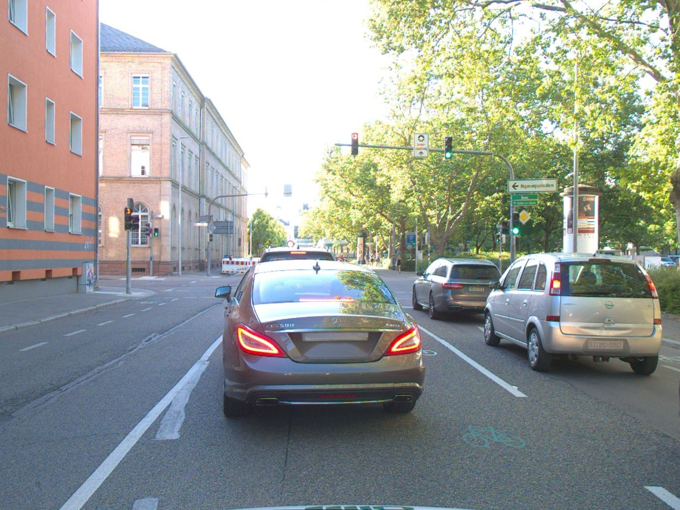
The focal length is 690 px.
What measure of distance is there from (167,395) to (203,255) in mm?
49681

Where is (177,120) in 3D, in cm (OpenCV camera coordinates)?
(-1096, -862, 4579)

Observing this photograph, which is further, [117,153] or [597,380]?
[117,153]

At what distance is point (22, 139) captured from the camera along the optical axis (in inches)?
782

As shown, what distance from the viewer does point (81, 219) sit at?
82.7 ft

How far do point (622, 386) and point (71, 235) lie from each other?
800 inches

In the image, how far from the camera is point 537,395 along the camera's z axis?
25.2 ft

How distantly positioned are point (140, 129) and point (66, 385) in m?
37.9

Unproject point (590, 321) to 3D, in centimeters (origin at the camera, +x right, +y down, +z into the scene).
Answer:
(331, 83, 915)

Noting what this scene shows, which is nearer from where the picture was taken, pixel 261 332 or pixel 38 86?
pixel 261 332

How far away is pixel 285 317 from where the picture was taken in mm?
5681

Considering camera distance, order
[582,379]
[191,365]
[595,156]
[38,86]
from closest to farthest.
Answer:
[582,379] → [191,365] → [38,86] → [595,156]

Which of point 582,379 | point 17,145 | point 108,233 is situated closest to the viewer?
point 582,379

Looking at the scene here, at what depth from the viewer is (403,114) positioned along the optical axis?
5061 cm

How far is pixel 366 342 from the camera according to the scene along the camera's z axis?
18.8 feet

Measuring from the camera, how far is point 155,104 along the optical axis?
1725 inches

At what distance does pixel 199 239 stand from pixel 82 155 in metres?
30.6

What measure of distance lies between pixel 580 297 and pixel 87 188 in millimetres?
21168

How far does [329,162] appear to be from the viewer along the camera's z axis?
7009 centimetres

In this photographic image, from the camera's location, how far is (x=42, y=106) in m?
21.4

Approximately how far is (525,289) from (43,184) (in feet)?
54.3

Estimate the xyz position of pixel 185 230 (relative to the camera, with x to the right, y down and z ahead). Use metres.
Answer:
(-11.25, -1.72, 49.52)

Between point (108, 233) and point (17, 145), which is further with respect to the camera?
point (108, 233)
